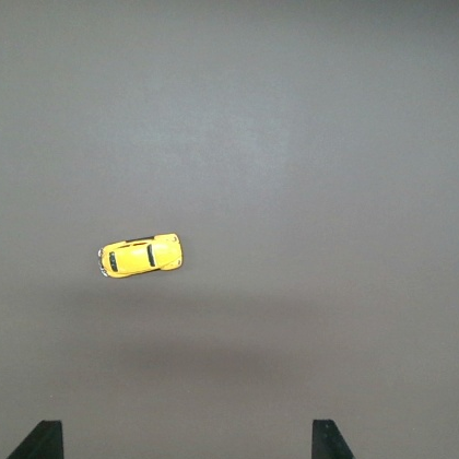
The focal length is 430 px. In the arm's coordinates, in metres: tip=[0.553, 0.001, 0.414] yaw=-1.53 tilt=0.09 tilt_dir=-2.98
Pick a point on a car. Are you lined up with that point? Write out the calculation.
Car: pixel (139, 255)
Where the gripper would land: (204, 259)
Offset right in the image ≈ -0.082 m
Offset up in the image ≈ 0.012 m
Image right, in the arm's axes = (cos(yaw), sin(yaw)) = (cos(-1.53), sin(-1.53)) = (0.041, -0.999)
Image up, in the arm's axes = (-sin(yaw), cos(yaw)) = (0.999, 0.041)
Move = offset right × image right + offset up × image up = -0.082 × (0.041, -0.999) + 0.012 × (0.999, 0.041) = (0.009, 0.082) m
New position = tip + move = (0.553, 0.001) + (0.009, 0.082) = (0.562, 0.083) m
Distance to move = √(0.009² + 0.082²) = 0.082 m
Lined up (within 0.02 m)? 0.082 ≥ 0.02, so no
